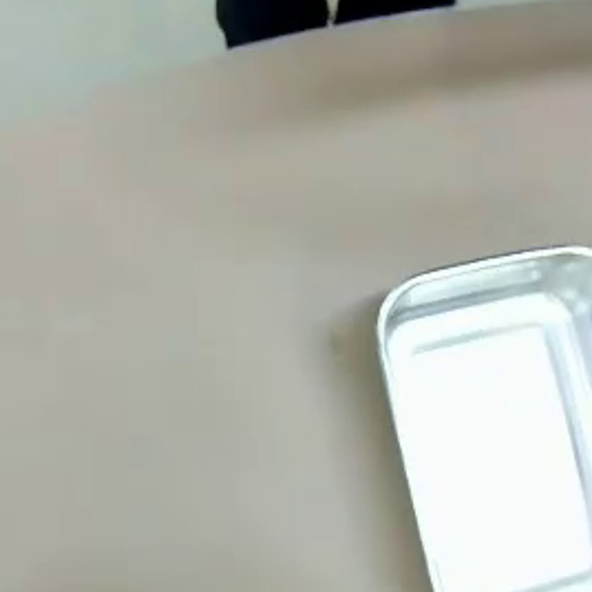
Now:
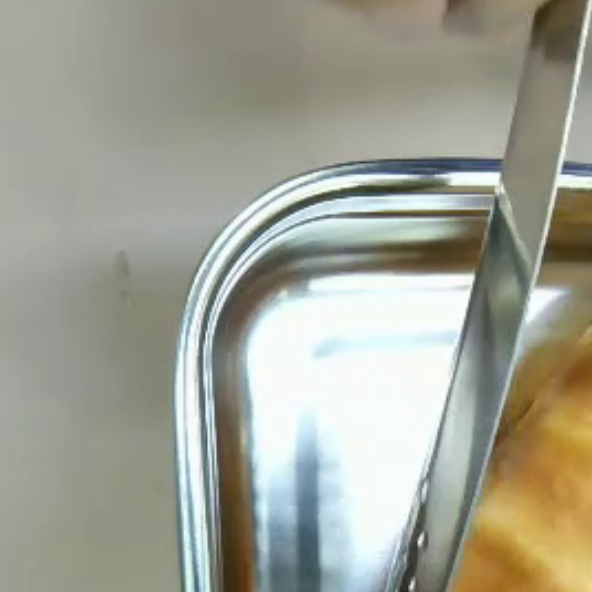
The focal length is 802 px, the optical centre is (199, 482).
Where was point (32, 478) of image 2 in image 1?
[304, 531]
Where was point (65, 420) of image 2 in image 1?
[320, 478]
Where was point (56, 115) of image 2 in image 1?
[245, 238]
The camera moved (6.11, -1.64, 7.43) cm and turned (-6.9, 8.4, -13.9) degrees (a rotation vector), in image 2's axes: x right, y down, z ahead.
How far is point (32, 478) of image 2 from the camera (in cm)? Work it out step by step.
In image 1: (304, 531)
Lens distortion: small
With the camera's turn undone = (304, 531) rotated by (6.9, -8.4, 13.9) degrees = (184, 444)
Shift in x = 184 - 32 = 152 px
Pixels from centre = 184 - 199 = -15 px
Depth = (focal length * move right - pixels from centre * move ahead) / shift = (802 * 6.11 - (-15) * 7.43) / 152 = (4900.22 - (-111.45)) / 152 = 5011.67 / 152 = 33.0 cm
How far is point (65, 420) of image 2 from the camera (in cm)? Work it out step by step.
In image 1: (320, 478)
Lens distortion: small
With the camera's turn undone = (320, 478) rotated by (6.9, -8.4, 13.9) degrees = (212, 397)
Shift in x = 212 - 65 = 147 px
Pixels from centre = 212 - 199 = 13 px
Depth = (focal length * move right - pixels from centre * move ahead) / shift = (802 * 6.11 - 13 * 7.43) / 147 = (4900.22 - 96.59) / 147 = 4803.63 / 147 = 32.7 cm
